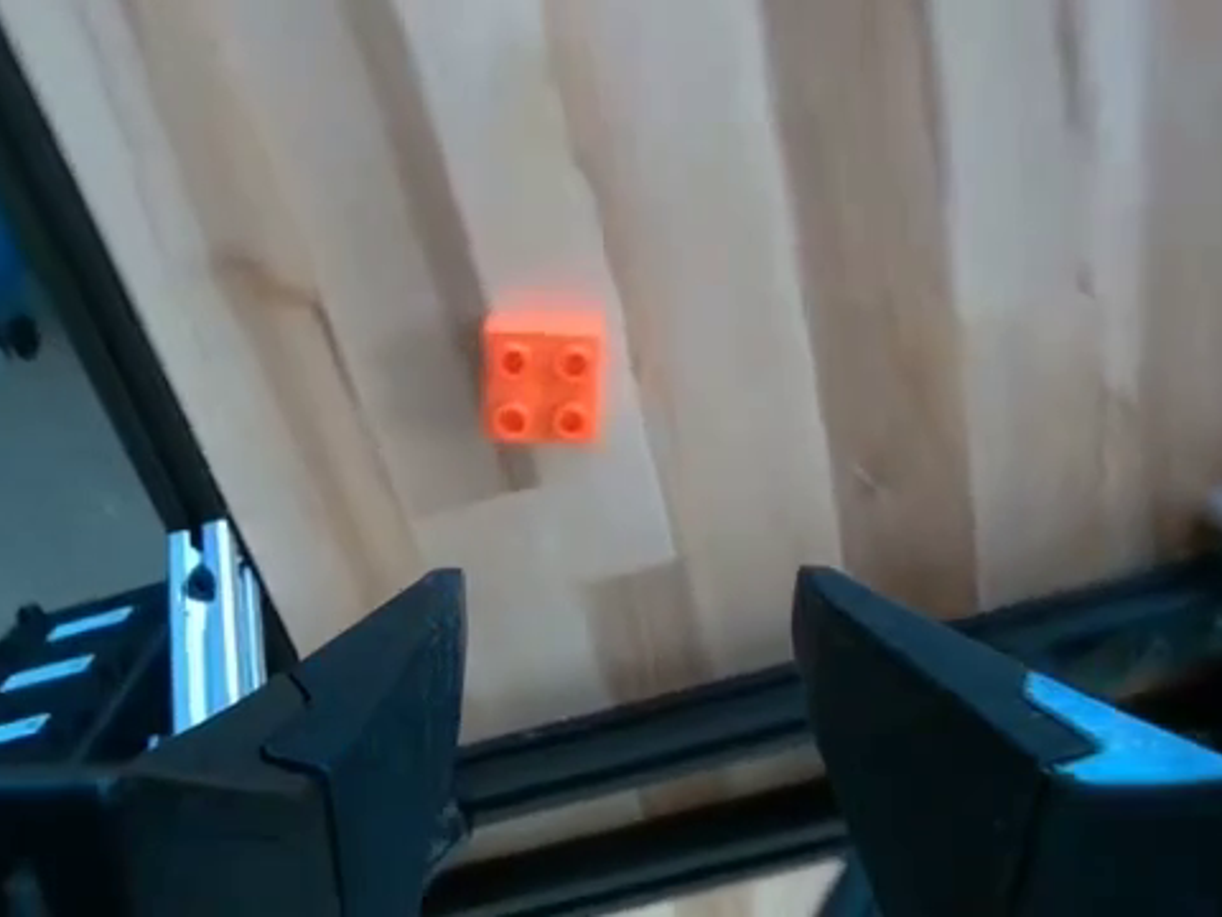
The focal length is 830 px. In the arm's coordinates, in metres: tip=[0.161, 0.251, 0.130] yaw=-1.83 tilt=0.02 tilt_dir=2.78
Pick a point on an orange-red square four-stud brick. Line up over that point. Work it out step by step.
Orange-red square four-stud brick: pixel (546, 383)
Where the gripper would land: (604, 361)
Error right in the image ≈ -0.016 m
Error up in the image ≈ -0.006 m
Image right, in the arm's axes = (cos(yaw), sin(yaw)) = (cos(-1.83), sin(-1.83)) = (-0.256, -0.967)
Image up, in the arm's axes = (-sin(yaw), cos(yaw)) = (0.967, -0.256)
Move = error right * image right + error up * image up = -0.016 * (-0.256, -0.967) + (-0.006) * (0.967, -0.256) = (-0.002, 0.017) m
Goal = tip + move = (0.161, 0.251) + (-0.002, 0.017) = (0.159, 0.268) m
Distance to move = sqrt((-0.002)^2 + 0.017^2) = 0.017 m
Lined up before the move (within 0.02 m)? 0.017 < 0.02, so yes
